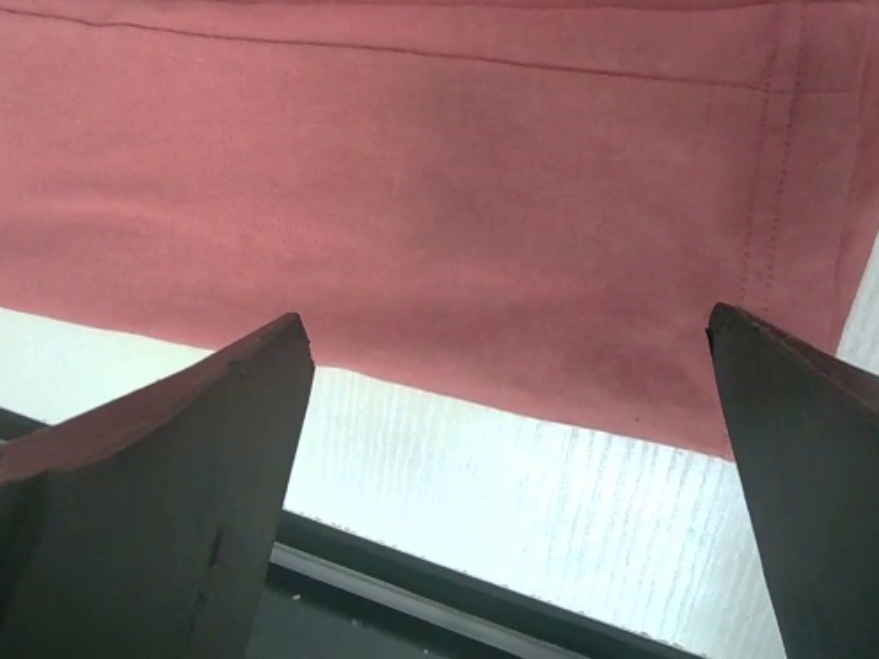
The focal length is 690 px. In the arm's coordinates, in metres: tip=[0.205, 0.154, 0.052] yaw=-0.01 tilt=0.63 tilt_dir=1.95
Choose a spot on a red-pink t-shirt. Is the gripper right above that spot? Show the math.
Red-pink t-shirt: at (480, 73)
Going straight down, the gripper lands at: (557, 257)
Error right in the image ≈ -0.020 m
Error up in the image ≈ 0.049 m
Image right, in the arm's axes = (cos(yaw), sin(yaw)) = (cos(-0.01), sin(-0.01)) = (1.000, -0.010)
Image up, in the arm's axes = (-sin(yaw), cos(yaw)) = (0.010, 1.000)
Move = error right · image right + error up · image up = -0.020 · (1.000, -0.010) + 0.049 · (0.010, 1.000) = (-0.020, 0.049) m
Goal = tip + move = (0.205, 0.154) + (-0.020, 0.049) = (0.185, 0.203) m
Length of the move = √((-0.020)² + 0.049²) = 0.053 m
Lined up (within 0.02 m)? 0.053 ≥ 0.02, so no
